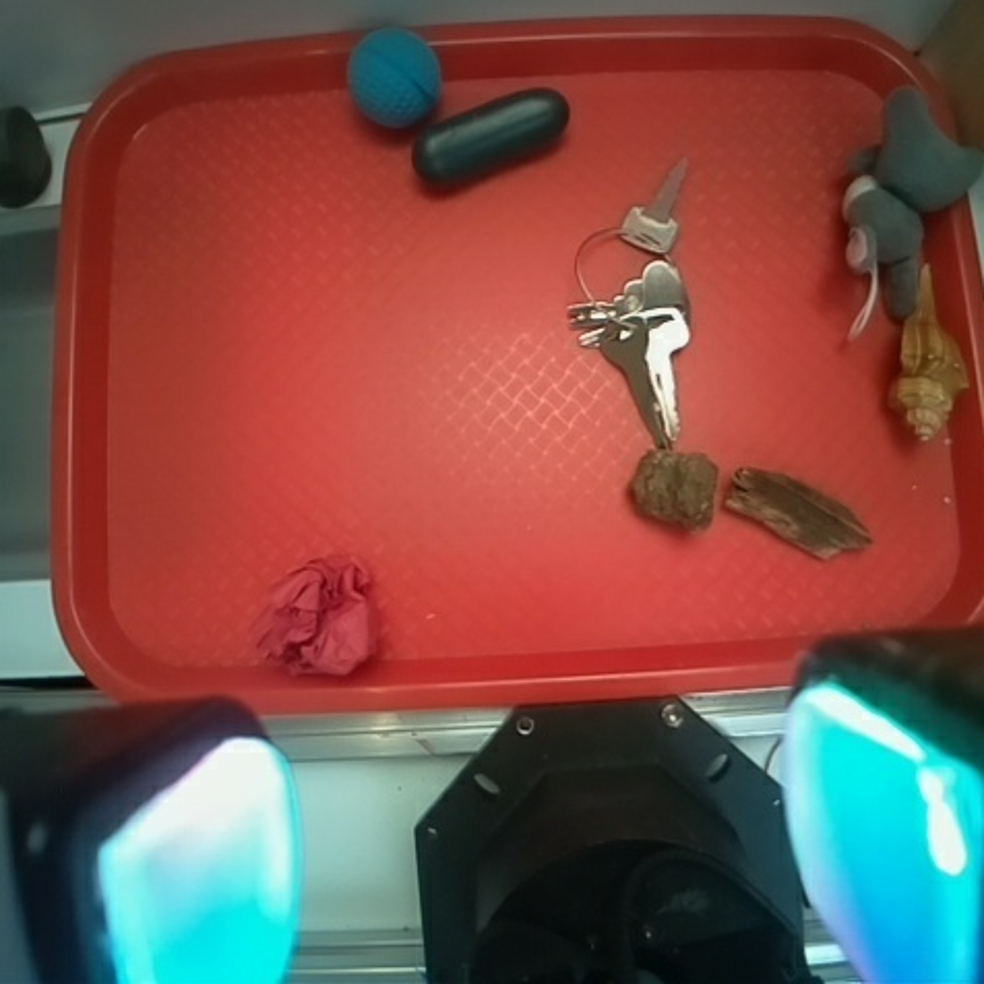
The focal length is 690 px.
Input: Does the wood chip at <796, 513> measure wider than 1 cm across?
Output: yes
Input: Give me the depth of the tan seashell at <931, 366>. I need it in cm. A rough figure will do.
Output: Roughly 28 cm from the viewpoint.
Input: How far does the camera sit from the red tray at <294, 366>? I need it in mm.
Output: Looks like 307 mm.
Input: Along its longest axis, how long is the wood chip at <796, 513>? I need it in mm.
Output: It's 65 mm long.
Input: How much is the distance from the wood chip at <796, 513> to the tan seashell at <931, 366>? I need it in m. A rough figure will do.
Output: The distance is about 0.08 m.
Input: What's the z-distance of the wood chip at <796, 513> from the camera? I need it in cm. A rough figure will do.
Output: It's roughly 29 cm from the lens.
